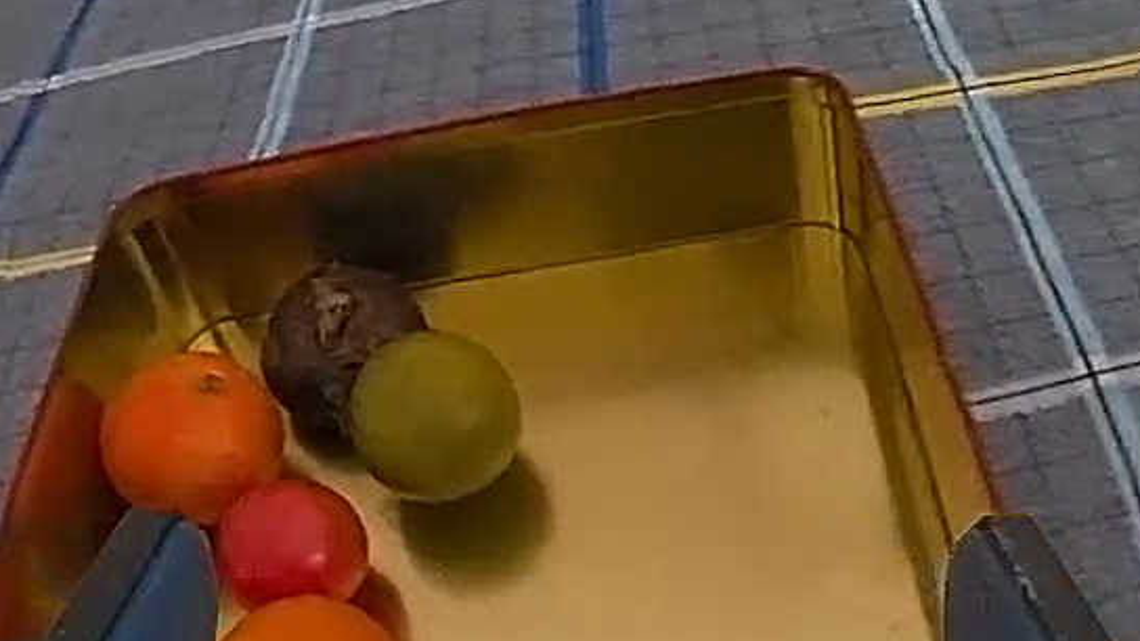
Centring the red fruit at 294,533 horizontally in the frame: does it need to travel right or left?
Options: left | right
right
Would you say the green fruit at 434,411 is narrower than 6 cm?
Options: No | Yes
Yes
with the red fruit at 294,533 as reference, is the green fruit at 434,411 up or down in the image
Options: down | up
up
